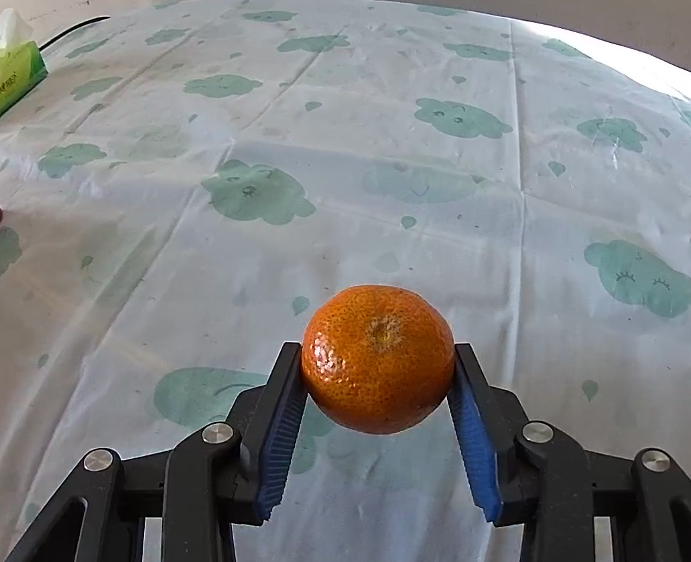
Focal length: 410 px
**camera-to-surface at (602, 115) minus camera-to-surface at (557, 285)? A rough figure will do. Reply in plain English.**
Estimated 3 in.

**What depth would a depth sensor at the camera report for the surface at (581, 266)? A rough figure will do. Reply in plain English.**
About 7 in from the camera.

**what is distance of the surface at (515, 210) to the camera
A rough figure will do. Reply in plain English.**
Around 8 in.

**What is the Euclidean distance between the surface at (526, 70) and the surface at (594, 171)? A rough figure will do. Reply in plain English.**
They're about 6 in apart.

